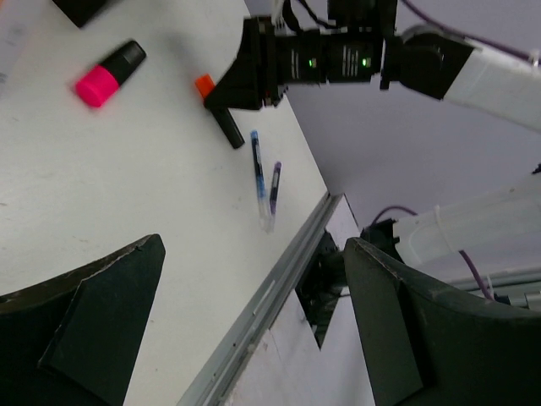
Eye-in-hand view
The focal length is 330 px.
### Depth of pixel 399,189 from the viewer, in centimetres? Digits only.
75.8

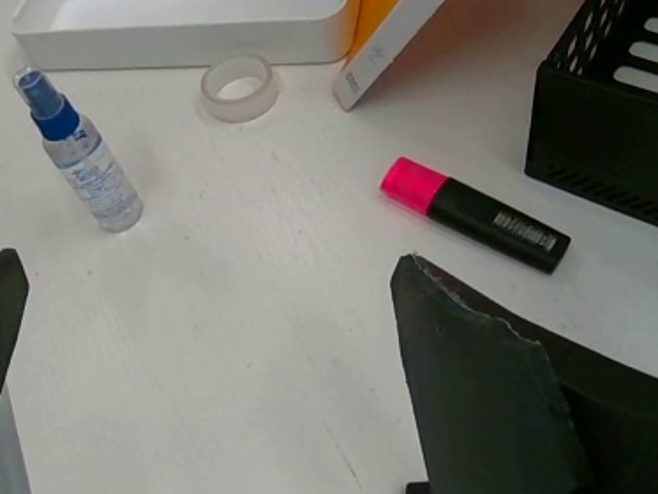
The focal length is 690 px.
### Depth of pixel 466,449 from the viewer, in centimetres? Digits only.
11.1

